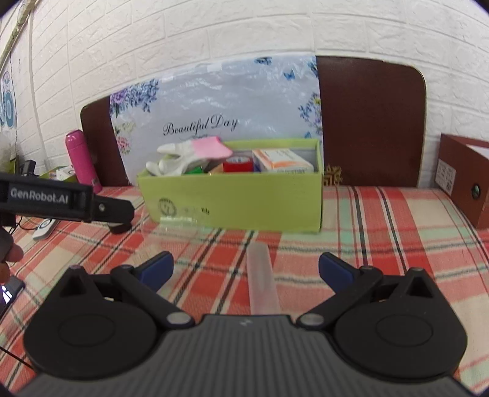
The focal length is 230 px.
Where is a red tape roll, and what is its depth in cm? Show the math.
Position in the image: (237, 163)
Opposite edges: (222, 164), (253, 163)
Size in the image = sqrt((253 - 222)^2 + (164 - 163)^2) = 31 px
True size ≈ 4.4 cm
Depth = focal length * true size / size in the image = 230 * 4.4 / 31 = 32.6 cm
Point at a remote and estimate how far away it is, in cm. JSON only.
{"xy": [51, 223], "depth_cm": 38.2}
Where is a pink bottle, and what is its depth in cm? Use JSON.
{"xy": [75, 141], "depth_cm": 48.4}
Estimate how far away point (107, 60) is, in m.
0.44
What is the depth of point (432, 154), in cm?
34.4
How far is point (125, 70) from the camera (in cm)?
44.1
